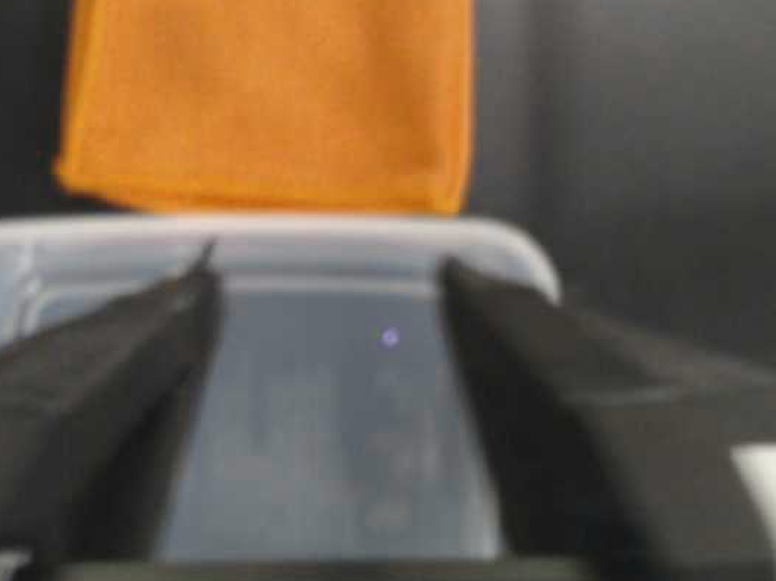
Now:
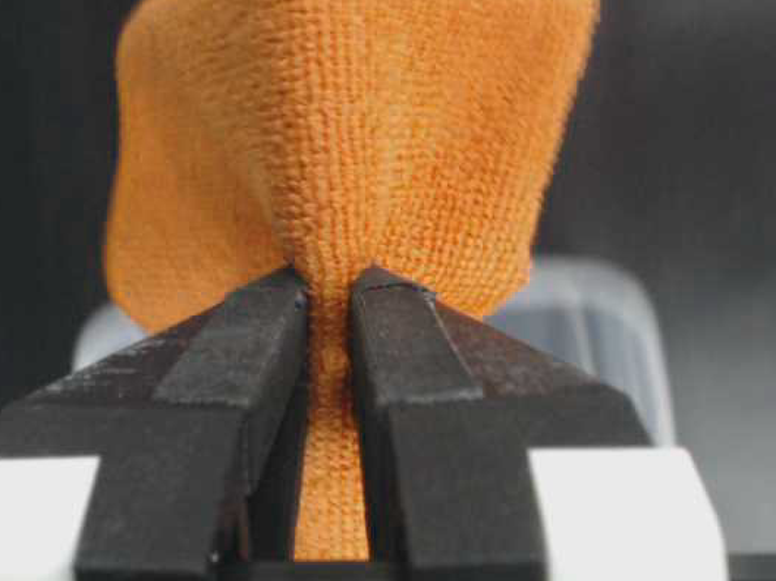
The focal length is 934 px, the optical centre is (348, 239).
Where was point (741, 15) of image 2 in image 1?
[653, 24]
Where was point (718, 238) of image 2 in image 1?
[629, 238]
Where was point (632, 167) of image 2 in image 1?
[545, 160]
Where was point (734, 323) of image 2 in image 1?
[645, 328]
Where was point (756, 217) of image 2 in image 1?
[667, 220]
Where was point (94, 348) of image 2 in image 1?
out of view
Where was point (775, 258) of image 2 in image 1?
[687, 264]
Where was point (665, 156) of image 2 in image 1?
[577, 151]
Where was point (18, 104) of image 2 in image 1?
out of view
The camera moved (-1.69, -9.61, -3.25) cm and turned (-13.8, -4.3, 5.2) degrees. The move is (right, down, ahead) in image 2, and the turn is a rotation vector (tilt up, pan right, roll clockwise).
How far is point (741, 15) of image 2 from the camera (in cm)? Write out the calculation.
In image 1: (653, 24)
Lens distortion: small
Without the rotation = (653, 24) rotated by (13.8, 4.3, -5.2) degrees = (732, -278)
Shift in y = -278 - 15 = -293 px
Pixels from centre = -278 - 239 = -517 px
Depth = (focal length · move down - pixels from centre · move ahead) / shift = (934 · (-9.61) - (-517) · (-3.25)) / (-293) = (-8975.74 - 1680.25) / (-293) = -10655.99 / (-293) = 36.4 cm
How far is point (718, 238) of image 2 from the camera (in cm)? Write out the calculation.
In image 1: (629, 238)
Lens distortion: small
Without the rotation = (629, 238) rotated by (13.8, 4.3, -5.2) degrees = (707, -25)
Shift in y = -25 - 238 = -263 px
Pixels from centre = -25 - 239 = -264 px
Depth = (focal length · move down - pixels from centre · move ahead) / shift = (934 · (-9.61) - (-264) · (-3.25)) / (-263) = (-8975.74 - 858) / (-263) = -9833.74 / (-263) = 37.4 cm
